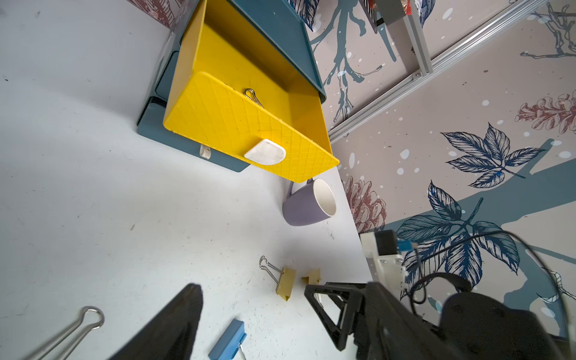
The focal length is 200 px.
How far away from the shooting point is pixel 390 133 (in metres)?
0.790

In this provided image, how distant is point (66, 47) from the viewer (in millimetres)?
284

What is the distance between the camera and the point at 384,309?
79 millimetres

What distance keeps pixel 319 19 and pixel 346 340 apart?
2.205ft

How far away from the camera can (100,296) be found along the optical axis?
0.688 ft

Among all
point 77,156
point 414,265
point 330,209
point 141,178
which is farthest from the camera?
point 414,265

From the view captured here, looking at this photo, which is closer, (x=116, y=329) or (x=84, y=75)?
(x=116, y=329)

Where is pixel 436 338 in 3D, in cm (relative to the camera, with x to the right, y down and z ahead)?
(4.7, 4.7, 6.3)

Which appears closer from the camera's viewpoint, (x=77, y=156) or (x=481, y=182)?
(x=77, y=156)

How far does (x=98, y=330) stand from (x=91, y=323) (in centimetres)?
1.0

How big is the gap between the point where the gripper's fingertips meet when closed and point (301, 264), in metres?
0.382

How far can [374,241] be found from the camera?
264mm

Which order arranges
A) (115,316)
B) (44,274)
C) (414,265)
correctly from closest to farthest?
(44,274) → (115,316) → (414,265)

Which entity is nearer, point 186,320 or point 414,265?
point 186,320

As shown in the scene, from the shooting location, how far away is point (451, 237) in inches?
24.10

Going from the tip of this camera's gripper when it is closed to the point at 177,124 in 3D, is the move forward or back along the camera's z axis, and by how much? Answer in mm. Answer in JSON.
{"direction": "forward", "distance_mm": 74}

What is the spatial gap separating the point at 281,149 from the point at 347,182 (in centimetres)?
73.6

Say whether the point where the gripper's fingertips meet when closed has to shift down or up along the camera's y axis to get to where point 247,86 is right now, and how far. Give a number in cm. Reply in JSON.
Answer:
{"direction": "up", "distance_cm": 16.6}

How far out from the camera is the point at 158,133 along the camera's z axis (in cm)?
30.7

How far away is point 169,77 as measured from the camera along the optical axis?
246mm

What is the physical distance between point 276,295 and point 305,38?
43.0 cm

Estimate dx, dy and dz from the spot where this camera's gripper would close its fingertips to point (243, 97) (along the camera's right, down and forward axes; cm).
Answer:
(-3.2, -10.7, 6.1)

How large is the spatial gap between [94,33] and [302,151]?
0.386m

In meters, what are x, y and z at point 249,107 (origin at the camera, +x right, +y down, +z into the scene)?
(-0.029, -0.052, 0.165)

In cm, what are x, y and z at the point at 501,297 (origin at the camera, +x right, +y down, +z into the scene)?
(56.4, 29.5, 52.3)

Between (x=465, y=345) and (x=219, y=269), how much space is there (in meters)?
0.286

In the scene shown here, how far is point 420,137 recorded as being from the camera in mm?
716
